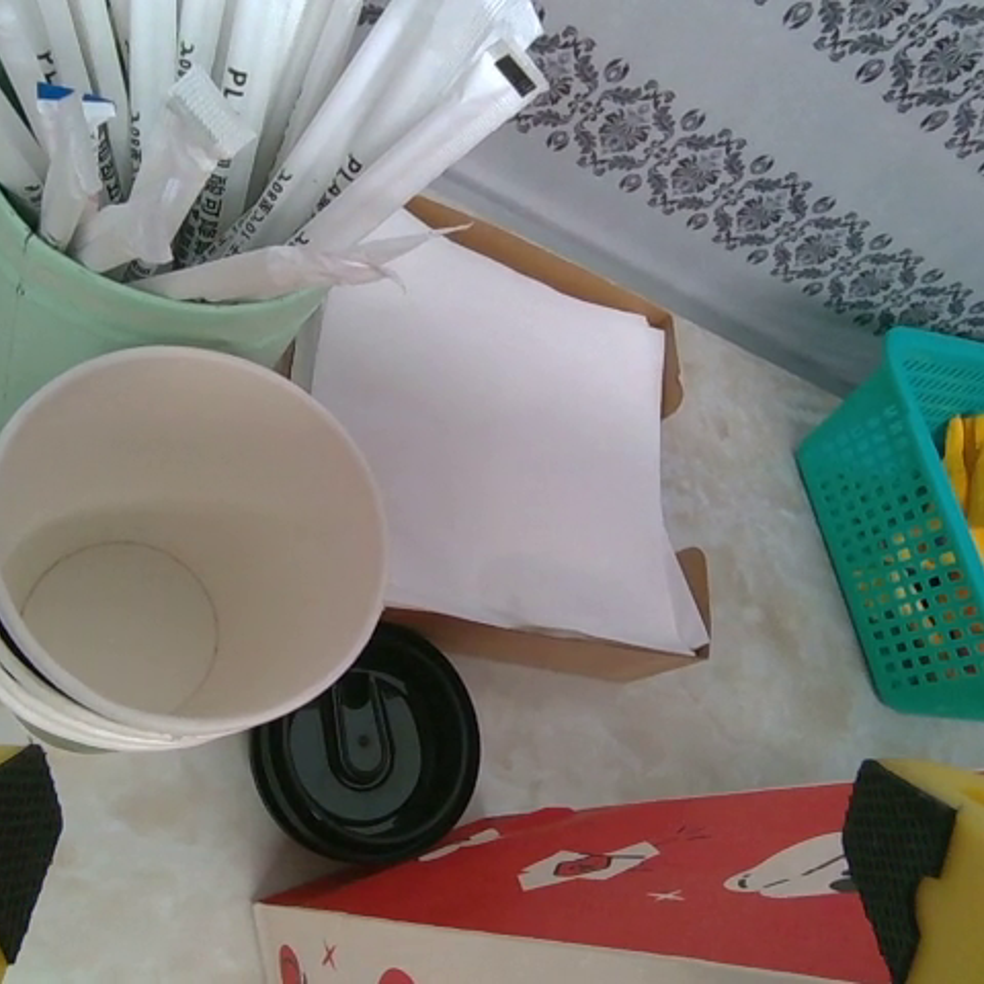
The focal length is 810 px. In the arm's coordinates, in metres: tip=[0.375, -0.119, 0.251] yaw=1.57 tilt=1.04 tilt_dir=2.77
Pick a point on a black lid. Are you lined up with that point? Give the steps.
Black lid: at (365, 773)
Going straight down, the gripper lands at: (86, 867)
Gap right in the picture ~ 0.091 m
Gap up in the picture ~ 0.036 m
Picture right, in the arm's axes = (cos(yaw), sin(yaw)) = (cos(1.57), sin(1.57)) = (0.001, 1.000)
Picture up, in the arm's axes = (-sin(yaw), cos(yaw)) = (-1.000, 0.001)
Move = gap right * picture right + gap up * picture up = 0.091 * (0.001, 1.000) + 0.036 * (-1.000, 0.001) = (-0.036, 0.091) m
Target = tip + move = (0.375, -0.119) + (-0.036, 0.091) = (0.339, -0.028) m
Length of the move = sqrt((-0.036)**2 + 0.091**2) = 0.098 m
Lined up (within 0.02 m)? 0.098 >= 0.02, so no
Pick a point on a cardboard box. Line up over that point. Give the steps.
Cardboard box: at (712, 890)
Going straight down, the gripper lands at: (86, 867)
Gap right in the picture ~ 0.097 m
Gap up in the picture ~ -0.008 m
Picture right, in the arm's axes = (cos(yaw), sin(yaw)) = (cos(1.57), sin(1.57)) = (0.001, 1.000)
Picture up, in the arm's axes = (-sin(yaw), cos(yaw)) = (-1.000, 0.001)
Move = gap right * picture right + gap up * picture up = 0.097 * (0.001, 1.000) + (-0.008) * (-1.000, 0.001) = (0.008, 0.097) m
Target = tip + move = (0.375, -0.119) + (0.008, 0.097) = (0.383, -0.022) m
Length of the move = sqrt(0.008**2 + 0.097**2) = 0.097 m
Lined up already (within 0.02 m)? 0.097 >= 0.02, so no
